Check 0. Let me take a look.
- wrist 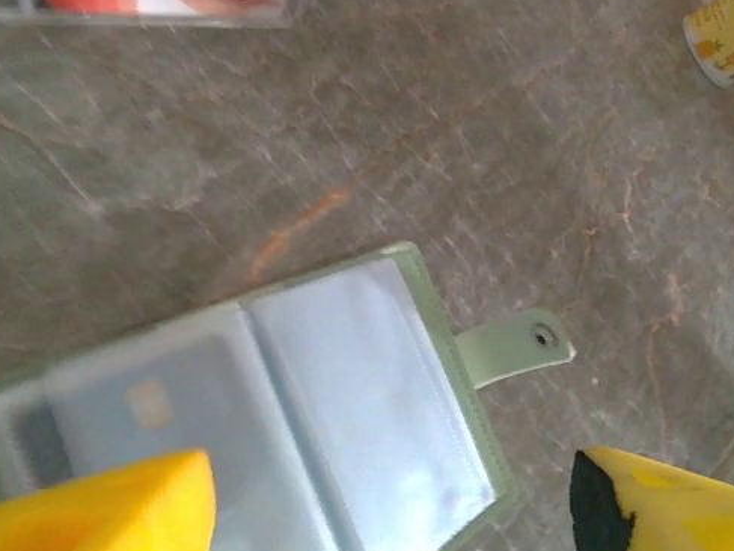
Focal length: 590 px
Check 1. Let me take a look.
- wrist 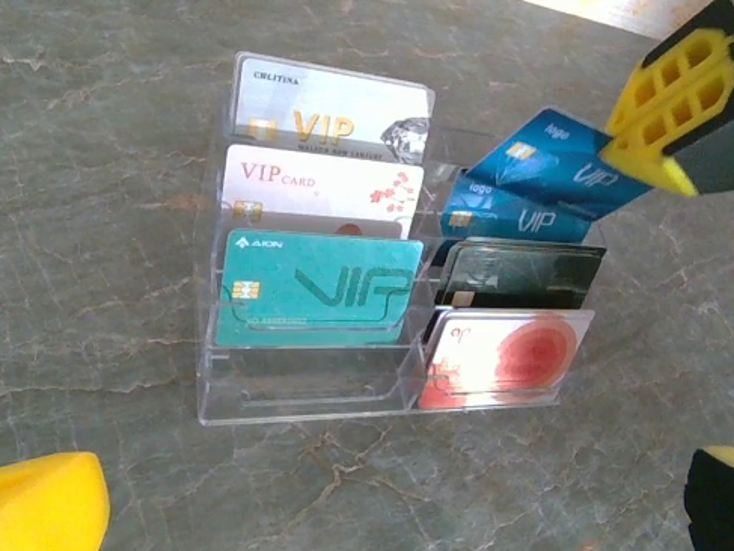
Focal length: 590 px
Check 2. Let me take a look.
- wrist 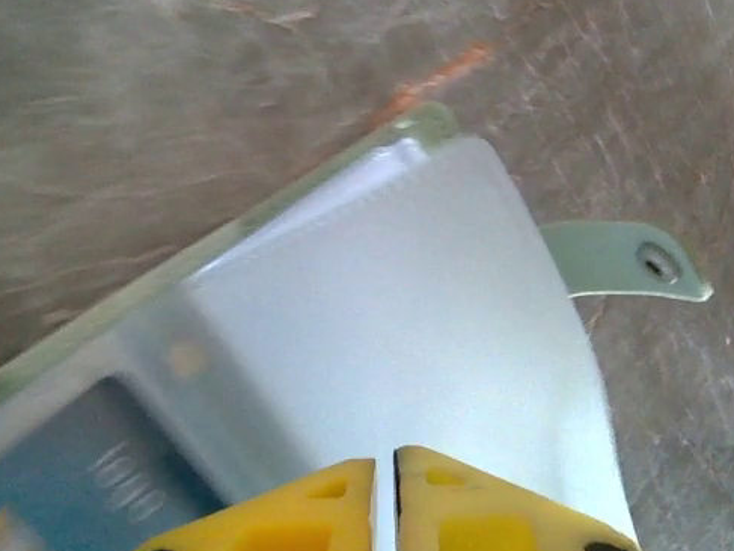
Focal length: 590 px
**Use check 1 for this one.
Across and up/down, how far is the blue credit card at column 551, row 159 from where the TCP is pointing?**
Needs 6.8 centimetres to the right and 0.0 centimetres up to point at the blue credit card at column 551, row 159.

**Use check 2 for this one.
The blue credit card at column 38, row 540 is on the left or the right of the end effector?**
Looks like left.

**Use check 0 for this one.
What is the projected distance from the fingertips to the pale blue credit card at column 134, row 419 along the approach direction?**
Close to 5.2 centimetres.

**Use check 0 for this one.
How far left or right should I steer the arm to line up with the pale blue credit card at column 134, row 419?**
For the pale blue credit card at column 134, row 419: 6.8 centimetres to the left.

